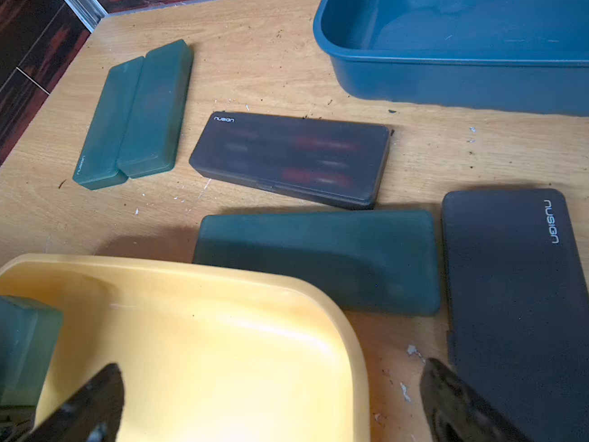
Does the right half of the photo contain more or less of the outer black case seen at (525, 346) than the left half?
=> More
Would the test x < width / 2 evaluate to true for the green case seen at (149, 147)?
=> Yes
